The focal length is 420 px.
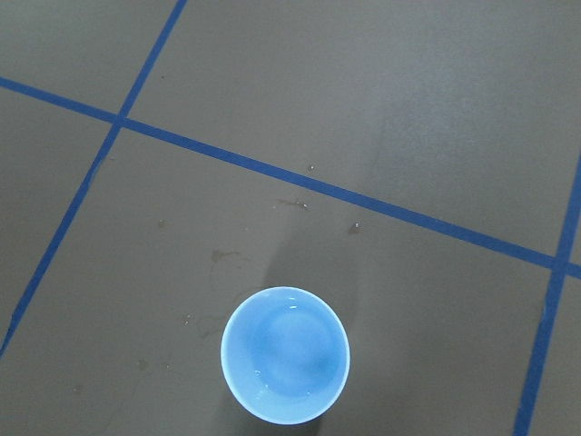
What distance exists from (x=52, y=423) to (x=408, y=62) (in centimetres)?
42.9

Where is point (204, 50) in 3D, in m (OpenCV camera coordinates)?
(-0.084, -0.162, 0.409)

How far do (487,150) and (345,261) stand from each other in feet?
0.492

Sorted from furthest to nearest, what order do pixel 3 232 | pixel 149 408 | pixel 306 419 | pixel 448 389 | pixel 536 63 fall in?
pixel 3 232 → pixel 536 63 → pixel 149 408 → pixel 448 389 → pixel 306 419

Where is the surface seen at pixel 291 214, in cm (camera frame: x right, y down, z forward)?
(0.1, -0.1, 35.4)

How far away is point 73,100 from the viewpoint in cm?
41.4

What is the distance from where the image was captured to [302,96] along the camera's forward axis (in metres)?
0.382

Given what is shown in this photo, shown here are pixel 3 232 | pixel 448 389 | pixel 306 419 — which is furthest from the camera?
pixel 3 232

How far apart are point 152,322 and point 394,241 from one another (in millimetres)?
209

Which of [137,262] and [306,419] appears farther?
[137,262]

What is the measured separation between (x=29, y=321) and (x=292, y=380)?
234 mm

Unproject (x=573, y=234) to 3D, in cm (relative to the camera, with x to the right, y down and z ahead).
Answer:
(21.7, 1.4, 32.1)

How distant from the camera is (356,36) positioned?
390 mm

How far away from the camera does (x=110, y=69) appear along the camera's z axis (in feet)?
1.372

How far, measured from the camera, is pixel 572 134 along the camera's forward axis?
34.0 cm

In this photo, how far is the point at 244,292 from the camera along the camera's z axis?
1.124 ft

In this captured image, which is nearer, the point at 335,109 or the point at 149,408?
the point at 149,408

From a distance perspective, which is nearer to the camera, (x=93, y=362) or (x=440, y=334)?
(x=440, y=334)

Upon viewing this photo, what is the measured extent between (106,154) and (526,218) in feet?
1.210

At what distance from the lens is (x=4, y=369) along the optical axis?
1.154ft

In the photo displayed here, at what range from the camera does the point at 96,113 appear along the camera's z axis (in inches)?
16.00

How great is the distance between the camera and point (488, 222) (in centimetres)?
33.1

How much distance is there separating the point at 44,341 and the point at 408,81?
1.269ft
